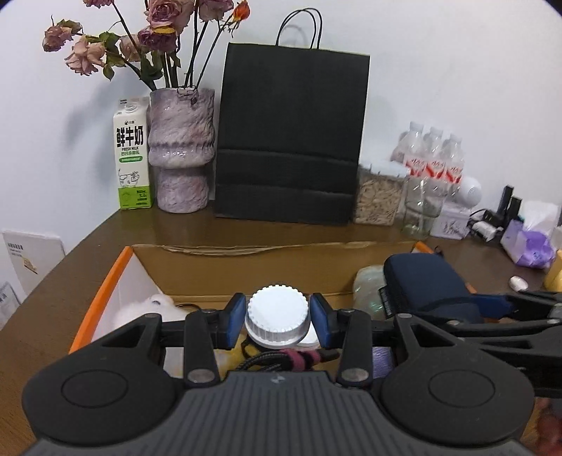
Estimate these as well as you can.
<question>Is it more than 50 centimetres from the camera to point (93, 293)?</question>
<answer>No.</answer>
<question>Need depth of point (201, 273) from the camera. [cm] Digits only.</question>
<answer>26.2</answer>
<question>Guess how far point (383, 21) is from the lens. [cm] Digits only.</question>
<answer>40.6</answer>
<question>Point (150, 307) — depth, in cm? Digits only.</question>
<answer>16.7</answer>
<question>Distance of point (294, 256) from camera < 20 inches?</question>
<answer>Yes.</answer>
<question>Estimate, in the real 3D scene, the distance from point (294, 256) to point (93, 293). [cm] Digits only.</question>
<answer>25.3</answer>
